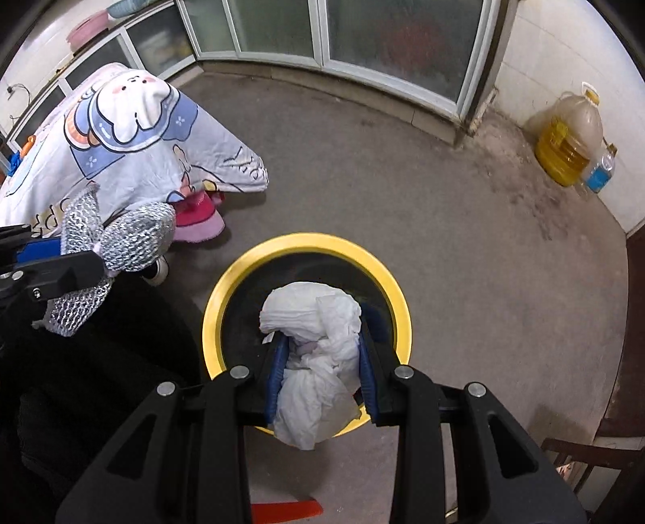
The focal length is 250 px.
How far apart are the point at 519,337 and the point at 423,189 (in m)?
0.524

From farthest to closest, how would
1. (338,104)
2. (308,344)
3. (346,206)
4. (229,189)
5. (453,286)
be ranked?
(338,104) > (346,206) > (453,286) > (229,189) > (308,344)

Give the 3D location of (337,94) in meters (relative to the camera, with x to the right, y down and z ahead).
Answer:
(0.064, -0.727, 0.895)

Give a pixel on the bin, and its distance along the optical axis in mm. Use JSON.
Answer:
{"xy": [306, 244], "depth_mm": 339}

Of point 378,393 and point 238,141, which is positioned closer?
point 378,393

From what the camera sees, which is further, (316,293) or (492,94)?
(492,94)

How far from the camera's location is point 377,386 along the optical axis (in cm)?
7.4

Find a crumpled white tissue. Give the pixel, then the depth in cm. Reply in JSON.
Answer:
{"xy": [314, 335], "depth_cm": 10.4}

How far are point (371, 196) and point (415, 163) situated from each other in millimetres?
217

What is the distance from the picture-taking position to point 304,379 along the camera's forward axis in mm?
90

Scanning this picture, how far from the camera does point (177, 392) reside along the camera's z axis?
0.063 m

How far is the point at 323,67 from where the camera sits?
0.781 metres

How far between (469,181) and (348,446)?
33.42 inches

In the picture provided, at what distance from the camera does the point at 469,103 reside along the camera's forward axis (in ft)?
1.803

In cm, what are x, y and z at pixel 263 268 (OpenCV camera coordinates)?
(-8.7, 1.0, 35.8)

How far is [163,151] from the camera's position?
27.2 centimetres

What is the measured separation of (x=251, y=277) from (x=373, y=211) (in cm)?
42.8

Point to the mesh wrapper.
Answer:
(125, 234)

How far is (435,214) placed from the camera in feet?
2.130

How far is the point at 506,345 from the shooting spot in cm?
49.8
